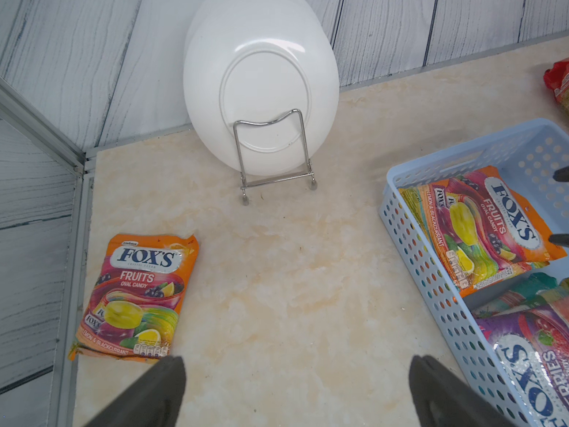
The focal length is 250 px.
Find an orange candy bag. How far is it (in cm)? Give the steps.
Position in the image: (133, 310)
Endpoints: (94, 286), (180, 311)
Span in the image = sqrt((180 - 94)^2 + (311 - 286)^2) = 90 px
Physical span: about 11.9 cm
Distance from the camera = focal length * physical span / span in the image = 250 * 11.9 / 90 = 33.1 cm
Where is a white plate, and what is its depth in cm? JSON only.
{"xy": [260, 66], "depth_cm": 27.8}
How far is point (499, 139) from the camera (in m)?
0.329
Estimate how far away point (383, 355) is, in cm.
30.1
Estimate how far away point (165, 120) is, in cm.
46.5
